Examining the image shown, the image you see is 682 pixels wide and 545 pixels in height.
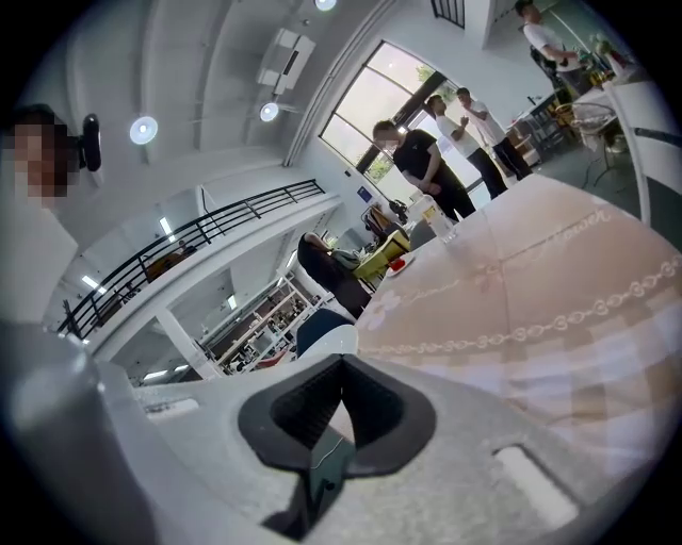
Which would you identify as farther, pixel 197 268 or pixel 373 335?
pixel 197 268

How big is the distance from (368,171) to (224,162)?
3.974 meters

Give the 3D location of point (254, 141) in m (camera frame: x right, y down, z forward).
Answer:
(-2.658, -4.018, 3.737)

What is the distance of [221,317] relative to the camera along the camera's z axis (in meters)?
3.601

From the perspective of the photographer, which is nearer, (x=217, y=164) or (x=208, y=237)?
(x=208, y=237)

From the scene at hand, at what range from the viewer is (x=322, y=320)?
1.001 m

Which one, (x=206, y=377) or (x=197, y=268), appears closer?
(x=206, y=377)

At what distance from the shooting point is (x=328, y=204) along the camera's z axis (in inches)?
175.84

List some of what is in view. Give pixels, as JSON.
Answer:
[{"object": "plate", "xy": [324, 342]}]

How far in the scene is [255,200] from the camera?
348.4 cm

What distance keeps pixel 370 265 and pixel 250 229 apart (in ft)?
8.365

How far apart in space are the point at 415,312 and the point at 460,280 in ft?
0.394

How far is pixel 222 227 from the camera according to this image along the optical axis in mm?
2874

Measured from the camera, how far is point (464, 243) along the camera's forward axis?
382 millimetres

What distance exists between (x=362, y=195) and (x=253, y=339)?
14.213ft

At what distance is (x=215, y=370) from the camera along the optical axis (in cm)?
177.5

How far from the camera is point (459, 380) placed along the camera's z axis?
5.72 inches

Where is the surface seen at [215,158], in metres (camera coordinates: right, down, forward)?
(-3.428, -3.139, 3.172)
